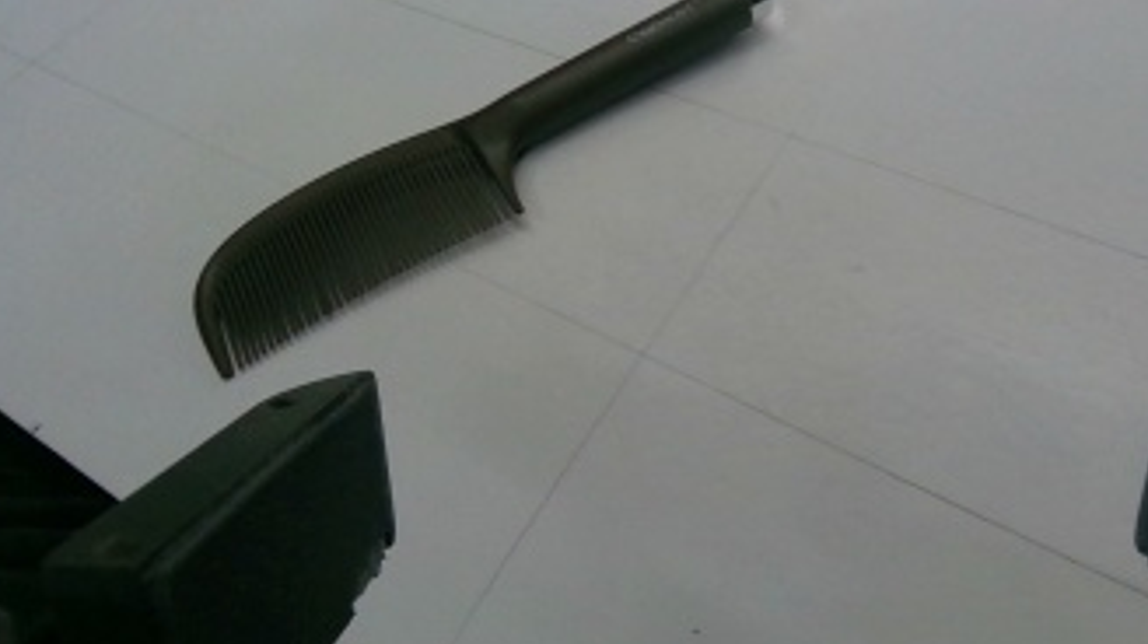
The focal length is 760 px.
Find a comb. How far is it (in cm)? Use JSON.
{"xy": [369, 222], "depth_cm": 24.6}
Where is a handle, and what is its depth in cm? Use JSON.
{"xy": [701, 22], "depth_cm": 25.7}
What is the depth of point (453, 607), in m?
0.193
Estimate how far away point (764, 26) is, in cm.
27.8
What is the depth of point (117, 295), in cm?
25.2
